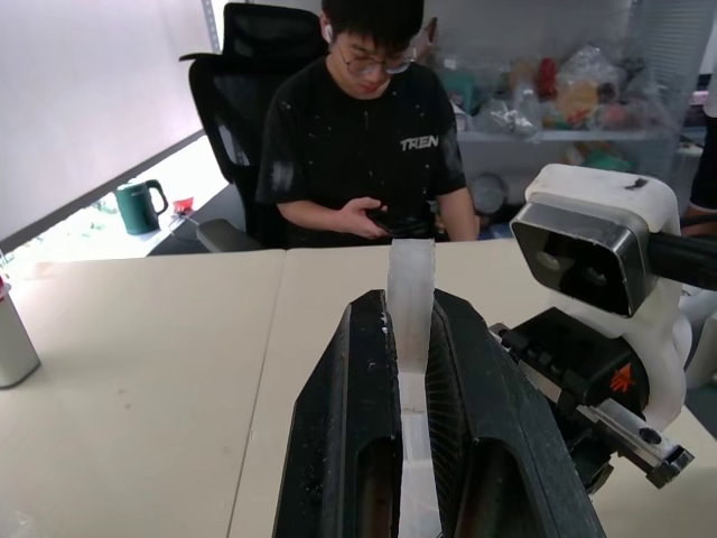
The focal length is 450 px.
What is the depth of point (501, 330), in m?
0.172
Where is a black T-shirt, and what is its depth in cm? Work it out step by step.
Pixel: (365, 145)
Endpoints: (266, 126), (457, 146)
Size in pixels = sqrt((457 - 266)^2 + (146 - 126)^2) = 192 px
Real size ≈ 43.3 cm
Depth = focal length * real size / size in pixels = 450 * 43.3 / 192 = 101.5 cm
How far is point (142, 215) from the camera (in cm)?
141.4
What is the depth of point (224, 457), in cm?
35.0
